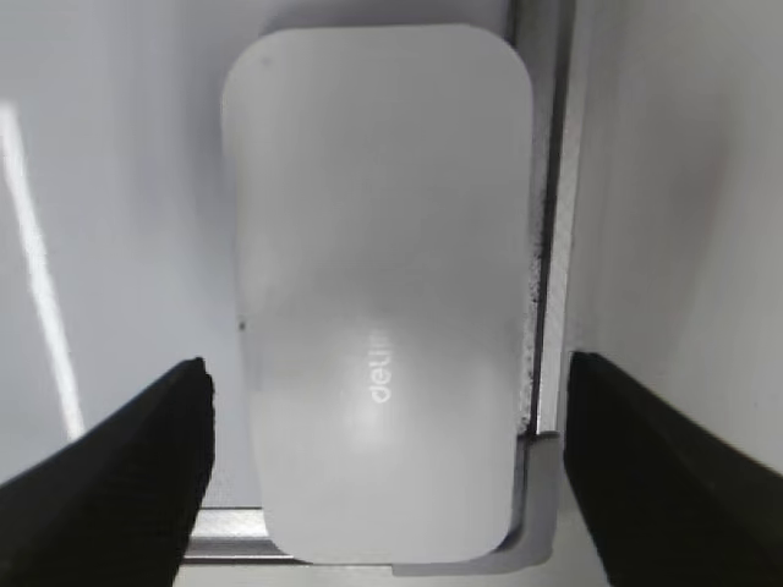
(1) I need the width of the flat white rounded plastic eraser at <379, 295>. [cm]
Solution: Approximately 6.4 cm.
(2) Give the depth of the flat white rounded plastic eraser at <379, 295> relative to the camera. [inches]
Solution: Approximately 5.3 in.
